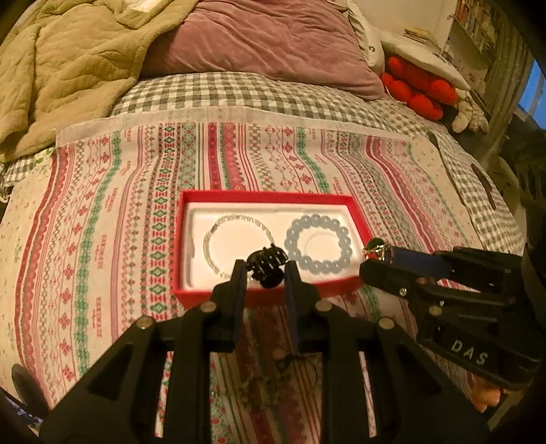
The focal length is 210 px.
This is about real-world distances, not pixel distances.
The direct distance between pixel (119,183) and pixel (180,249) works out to 16 centimetres.
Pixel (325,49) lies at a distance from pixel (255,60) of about 25 centimetres.
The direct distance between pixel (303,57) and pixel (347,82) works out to 17 centimetres.
